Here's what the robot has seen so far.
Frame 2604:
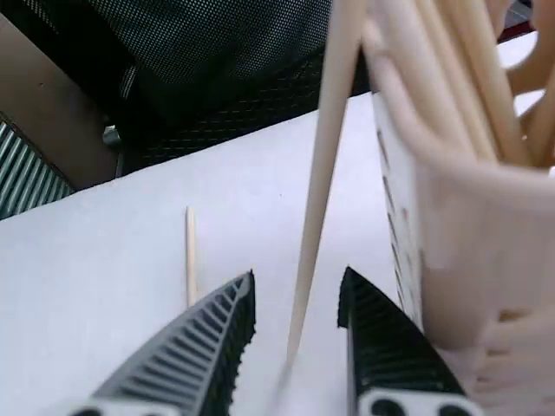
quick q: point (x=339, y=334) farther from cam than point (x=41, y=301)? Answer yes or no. No.
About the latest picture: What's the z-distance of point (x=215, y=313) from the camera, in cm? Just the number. 10.5
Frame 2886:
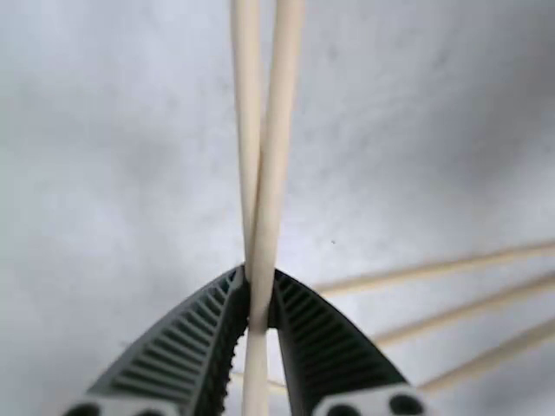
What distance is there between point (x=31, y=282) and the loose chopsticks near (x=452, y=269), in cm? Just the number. 21.4
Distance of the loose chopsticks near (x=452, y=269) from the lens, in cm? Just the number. 19.9
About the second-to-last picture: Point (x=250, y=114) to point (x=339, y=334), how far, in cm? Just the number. 44.4
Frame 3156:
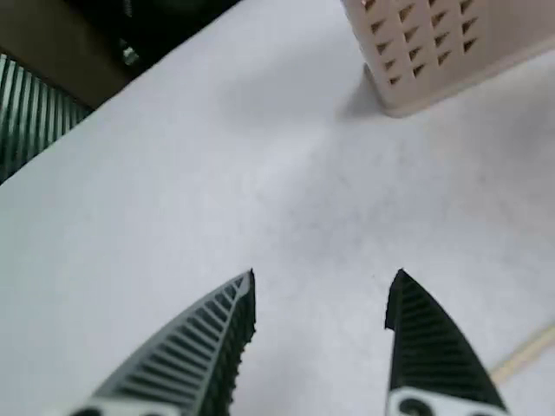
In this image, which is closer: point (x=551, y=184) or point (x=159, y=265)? point (x=551, y=184)
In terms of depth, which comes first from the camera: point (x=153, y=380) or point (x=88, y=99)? point (x=153, y=380)
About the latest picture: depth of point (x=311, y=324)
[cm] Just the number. 24.3
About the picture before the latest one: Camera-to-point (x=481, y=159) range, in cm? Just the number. 17.1
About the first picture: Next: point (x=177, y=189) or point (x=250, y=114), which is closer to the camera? point (x=177, y=189)
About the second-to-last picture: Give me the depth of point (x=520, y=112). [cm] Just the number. 16.1
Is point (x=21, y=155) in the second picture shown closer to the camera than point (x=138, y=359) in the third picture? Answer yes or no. No.
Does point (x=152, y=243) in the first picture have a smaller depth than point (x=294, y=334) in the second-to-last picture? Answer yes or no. No.
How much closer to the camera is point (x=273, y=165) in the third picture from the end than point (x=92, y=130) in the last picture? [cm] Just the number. 17.0
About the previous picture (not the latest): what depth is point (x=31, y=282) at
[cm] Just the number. 20.0
